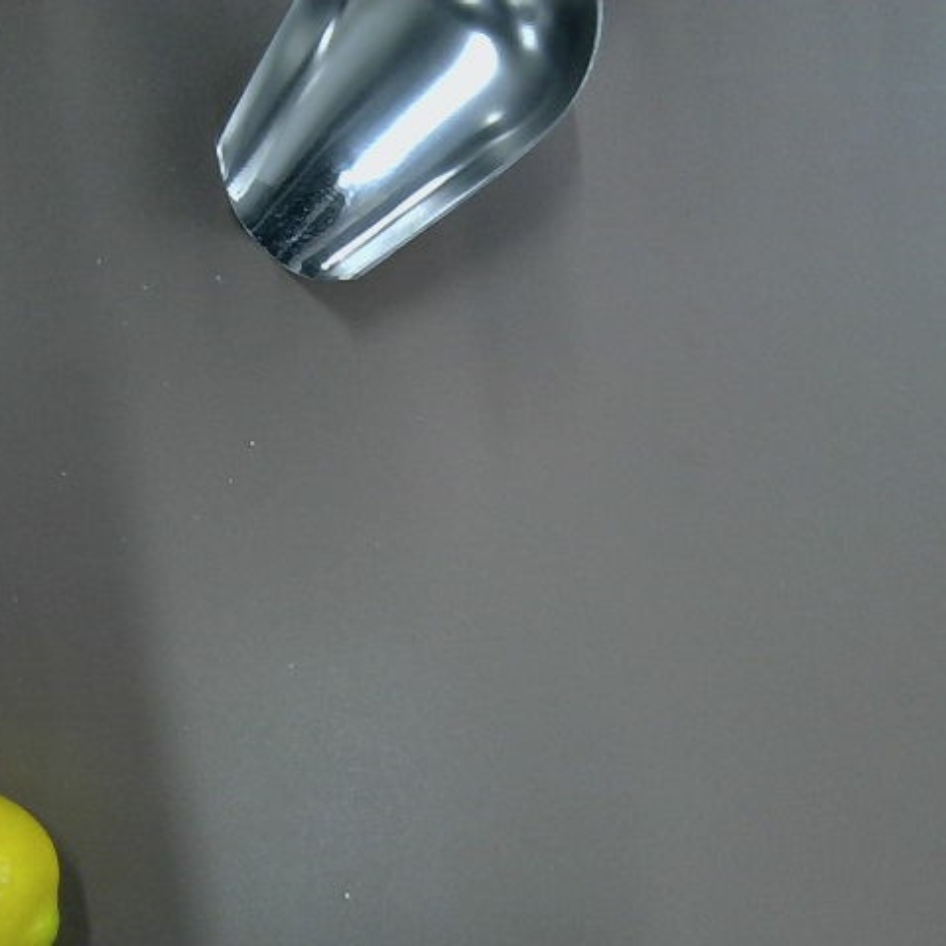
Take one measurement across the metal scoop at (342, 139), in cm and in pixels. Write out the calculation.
Actual size ≈ 11.2 cm
Opposite edges: (219, 139), (539, 139)
Size in the image = 539 − 219 = 320 px
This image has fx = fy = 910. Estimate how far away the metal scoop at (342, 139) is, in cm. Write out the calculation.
Distance from the camera = focal length × actual size / size in the image = 910 × 11.2 / 320 = 31.9 cm
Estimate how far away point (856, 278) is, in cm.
35.6
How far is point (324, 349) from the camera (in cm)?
34.3
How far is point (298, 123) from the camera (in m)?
0.319
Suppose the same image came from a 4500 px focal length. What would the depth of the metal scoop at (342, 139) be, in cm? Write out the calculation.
Distance from the camera = focal length × actual size / size in the image = 4500 × 11.2 / 320 = 157.5 cm
